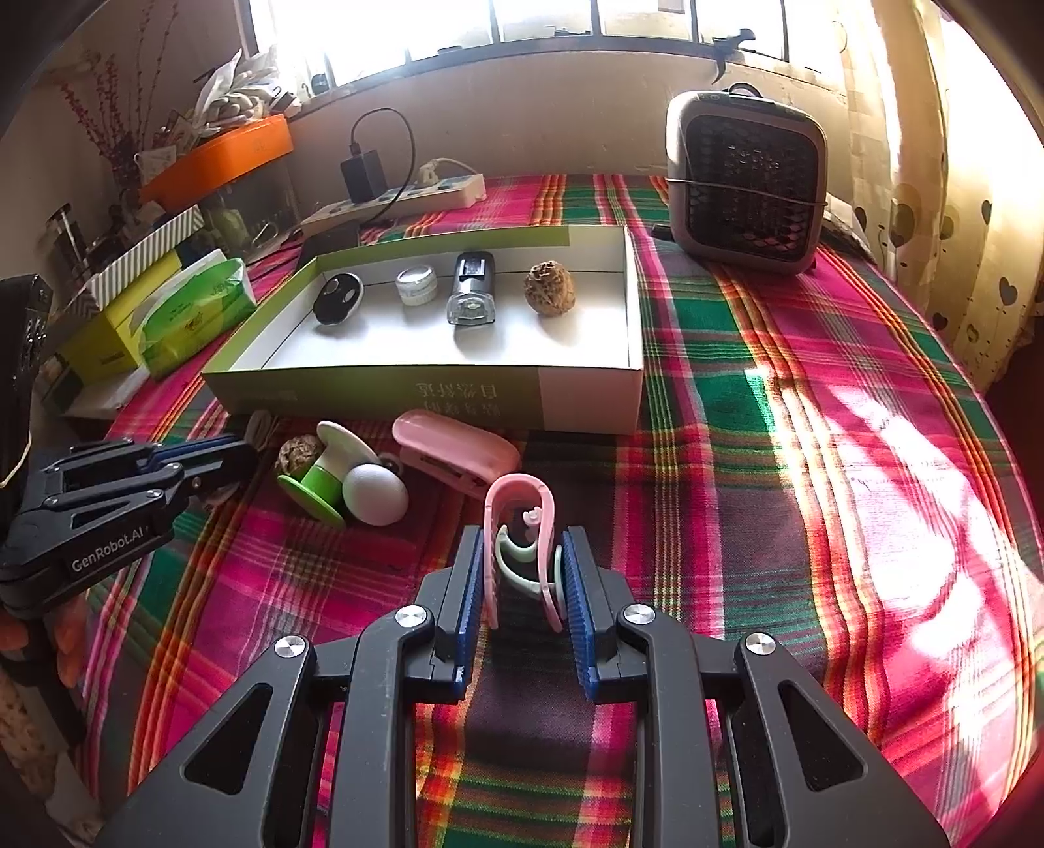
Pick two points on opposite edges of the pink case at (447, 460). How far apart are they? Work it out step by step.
True span ≈ 2.4 cm
Opposite edges: (438, 480), (466, 424)
Apparent span = √((466 − 438)² + (480 − 424)²) = 63 px
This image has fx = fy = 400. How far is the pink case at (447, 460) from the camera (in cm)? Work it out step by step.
Distance = focal length × true span / apparent span = 400 × 2.4 / 63 = 15.2 cm
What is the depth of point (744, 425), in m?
0.157
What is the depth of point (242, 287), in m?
0.294
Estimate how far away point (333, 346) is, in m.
0.239
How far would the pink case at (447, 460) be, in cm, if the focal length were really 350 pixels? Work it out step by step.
Distance = focal length × true span / apparent span = 350 × 2.4 / 63 = 13.3 cm
